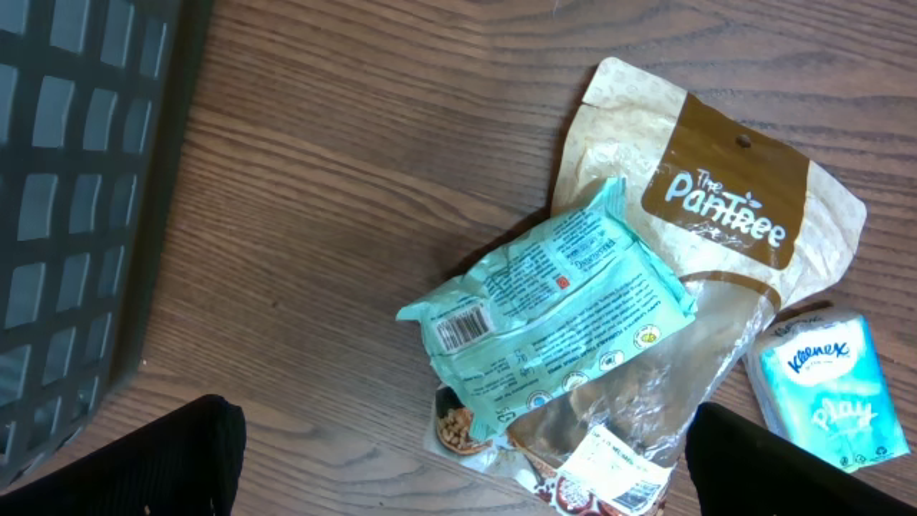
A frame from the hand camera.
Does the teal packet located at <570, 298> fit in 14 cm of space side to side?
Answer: yes
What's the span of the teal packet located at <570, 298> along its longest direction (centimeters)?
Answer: 11.4
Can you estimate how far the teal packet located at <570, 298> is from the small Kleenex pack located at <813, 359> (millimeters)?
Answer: 122
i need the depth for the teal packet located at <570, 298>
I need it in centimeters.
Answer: 21.4
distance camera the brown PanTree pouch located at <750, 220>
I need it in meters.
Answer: 0.205
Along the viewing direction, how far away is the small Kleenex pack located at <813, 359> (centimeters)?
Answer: 22.1
